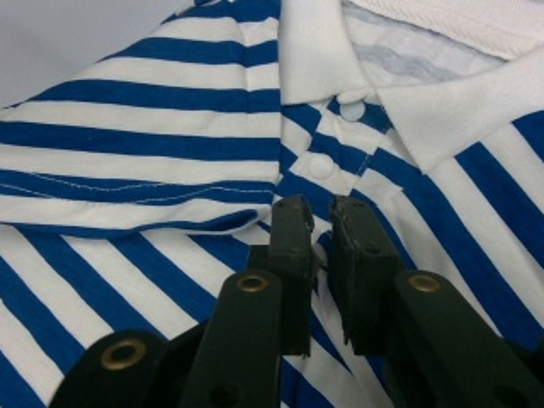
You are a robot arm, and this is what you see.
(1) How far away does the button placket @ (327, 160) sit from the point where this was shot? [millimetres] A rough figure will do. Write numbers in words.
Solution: One hundred twenty-seven millimetres
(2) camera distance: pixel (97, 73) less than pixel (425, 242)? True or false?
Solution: False
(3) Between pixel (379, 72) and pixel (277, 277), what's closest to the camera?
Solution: Pixel (277, 277)
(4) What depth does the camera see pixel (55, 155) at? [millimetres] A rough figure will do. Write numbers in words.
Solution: One hundred thirty-seven millimetres
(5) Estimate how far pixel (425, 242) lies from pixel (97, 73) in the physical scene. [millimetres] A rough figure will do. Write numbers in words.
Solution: One hundred thirty-two millimetres
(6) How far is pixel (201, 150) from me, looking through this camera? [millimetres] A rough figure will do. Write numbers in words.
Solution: One hundred thirty-six millimetres
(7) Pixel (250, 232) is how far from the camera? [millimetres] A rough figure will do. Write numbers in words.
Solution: One hundred twenty-four millimetres
